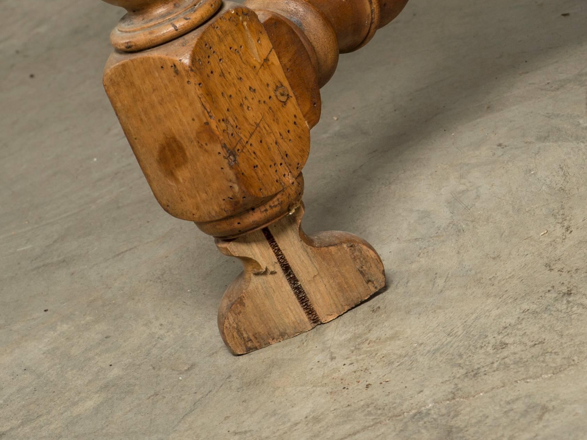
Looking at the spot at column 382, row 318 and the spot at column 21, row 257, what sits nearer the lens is the spot at column 382, row 318.
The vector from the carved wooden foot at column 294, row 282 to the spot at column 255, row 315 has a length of 0.7 in.
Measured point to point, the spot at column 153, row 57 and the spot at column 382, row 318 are 5.2 in apart.
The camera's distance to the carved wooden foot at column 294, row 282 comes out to 25.1 in.
